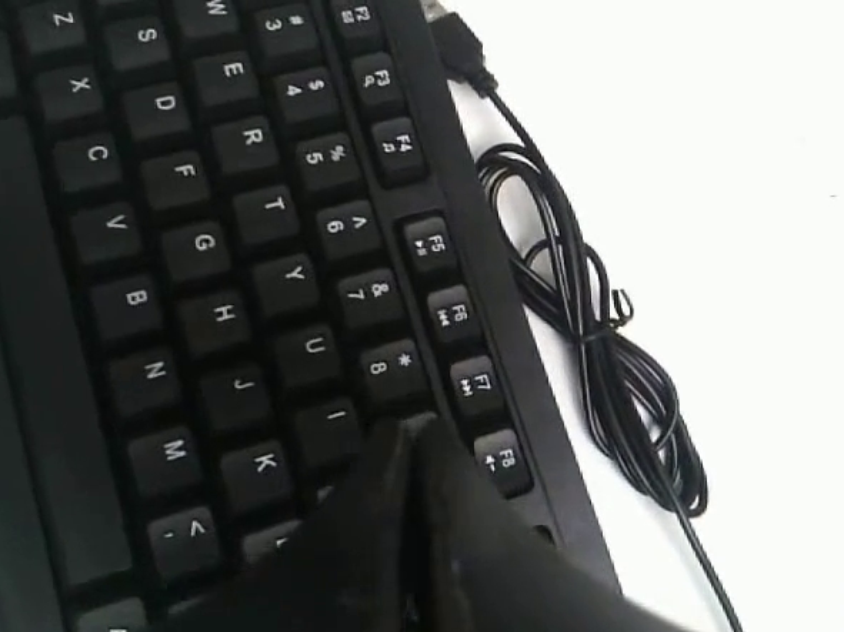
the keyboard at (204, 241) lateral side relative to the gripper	left
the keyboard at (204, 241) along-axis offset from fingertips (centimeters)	6.8
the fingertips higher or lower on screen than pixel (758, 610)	higher
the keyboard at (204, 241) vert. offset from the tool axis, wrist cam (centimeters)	up: 3.0
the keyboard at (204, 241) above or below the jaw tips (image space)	above
